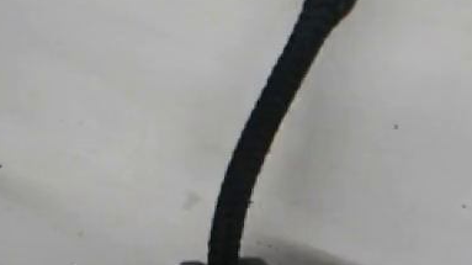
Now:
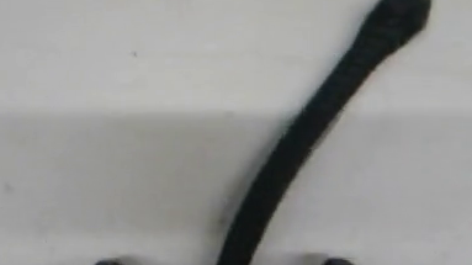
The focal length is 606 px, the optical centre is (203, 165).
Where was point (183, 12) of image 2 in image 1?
[464, 104]
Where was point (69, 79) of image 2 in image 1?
[342, 133]
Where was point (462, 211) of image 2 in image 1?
out of view
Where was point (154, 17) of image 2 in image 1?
[435, 101]
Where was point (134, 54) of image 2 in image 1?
[407, 129]
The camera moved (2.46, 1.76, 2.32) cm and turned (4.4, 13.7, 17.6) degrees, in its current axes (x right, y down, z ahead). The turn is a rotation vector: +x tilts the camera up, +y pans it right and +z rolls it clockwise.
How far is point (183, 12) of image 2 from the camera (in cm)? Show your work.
Match in image 1: (464, 104)
Lens distortion: small
Without the rotation = (464, 104) rotated by (-4.4, -13.7, -17.6) degrees = (285, 103)
Parallax in x = 285 - 183 = 102 px
Pixels from centre = 285 - 203 = 82 px
Depth = (focal length · move right - pixels from centre · move ahead) / parallax = (606 · 2.46 - 82 · 2.32) / 102 = (1490.76 - 190.24) / 102 = 1300.52 / 102 = 12.8 cm
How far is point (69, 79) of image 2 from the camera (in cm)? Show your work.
Match in image 1: (342, 133)
Lens distortion: small
Without the rotation = (342, 133) rotated by (-4.4, -13.7, -17.6) degrees = (188, 162)
Parallax in x = 188 - 69 = 119 px
Pixels from centre = 188 - 203 = -15 px
Depth = (focal length · move right - pixels from centre · move ahead) / parallax = (606 · 2.46 - (-15) · 2.32) / 119 = (1490.76 - (-34.8)) / 119 = 1525.56 / 119 = 12.8 cm
